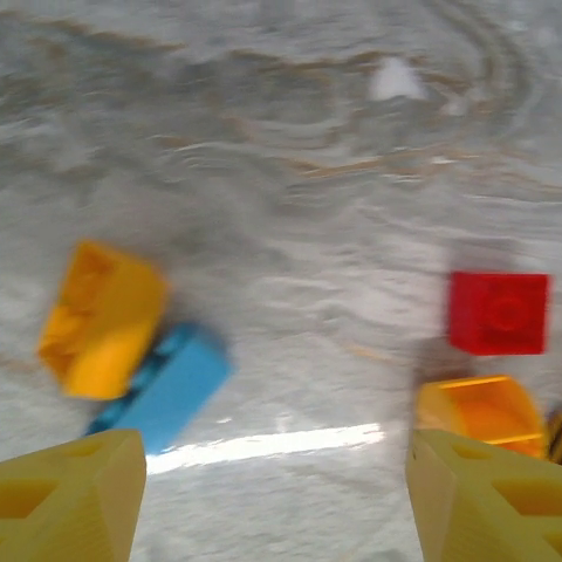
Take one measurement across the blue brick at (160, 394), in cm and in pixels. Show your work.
Actual span ≈ 2.5 cm
Edges: (135, 373), (191, 420)
Span in pixels = sqrt((191 - 135)^2 + (420 - 373)^2) = 73 px
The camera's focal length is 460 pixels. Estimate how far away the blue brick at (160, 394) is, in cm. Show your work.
Distance from the camera = focal length * actual span / span in pixels = 460 * 2.5 / 73 = 15.8 cm
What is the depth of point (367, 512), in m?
0.203
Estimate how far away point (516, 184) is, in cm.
19.6
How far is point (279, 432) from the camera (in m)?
0.195
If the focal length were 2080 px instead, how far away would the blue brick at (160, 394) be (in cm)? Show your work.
Distance from the camera = focal length * actual span / span in pixels = 2080 * 2.5 / 73 = 71.2 cm
